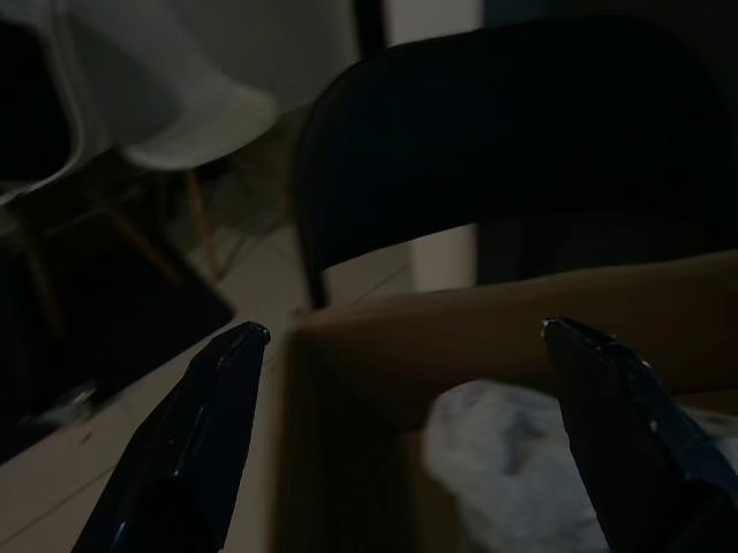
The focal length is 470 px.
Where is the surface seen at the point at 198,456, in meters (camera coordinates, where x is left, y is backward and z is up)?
(0.026, -0.070, -0.027)

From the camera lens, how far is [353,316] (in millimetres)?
374

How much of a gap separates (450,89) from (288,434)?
1.039 feet

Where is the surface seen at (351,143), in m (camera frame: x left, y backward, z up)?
(0.020, -0.421, 0.116)

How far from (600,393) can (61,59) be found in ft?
4.091

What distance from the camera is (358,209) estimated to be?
1.428ft

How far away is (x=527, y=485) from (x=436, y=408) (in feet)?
0.286

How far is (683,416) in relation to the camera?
0.241ft

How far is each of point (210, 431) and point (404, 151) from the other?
15.10 inches

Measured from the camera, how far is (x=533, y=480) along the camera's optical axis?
305 mm

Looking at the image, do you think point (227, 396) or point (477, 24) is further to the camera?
point (477, 24)

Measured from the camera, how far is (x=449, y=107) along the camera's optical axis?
42.3 centimetres

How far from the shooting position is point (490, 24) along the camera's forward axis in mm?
490

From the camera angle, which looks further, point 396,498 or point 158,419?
point 396,498

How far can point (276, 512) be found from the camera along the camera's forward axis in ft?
0.853

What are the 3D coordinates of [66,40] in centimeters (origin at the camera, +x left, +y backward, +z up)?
(66.2, -101.9, 50.2)

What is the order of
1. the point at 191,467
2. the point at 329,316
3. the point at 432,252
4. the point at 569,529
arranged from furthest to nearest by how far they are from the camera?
the point at 432,252
the point at 329,316
the point at 569,529
the point at 191,467

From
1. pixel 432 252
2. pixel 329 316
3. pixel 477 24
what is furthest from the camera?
pixel 432 252

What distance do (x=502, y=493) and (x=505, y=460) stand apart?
21 millimetres

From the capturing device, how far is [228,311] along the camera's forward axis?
3.983 ft

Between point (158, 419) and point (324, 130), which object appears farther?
point (324, 130)

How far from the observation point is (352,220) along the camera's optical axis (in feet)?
1.435

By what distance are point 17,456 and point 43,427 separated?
0.066 metres
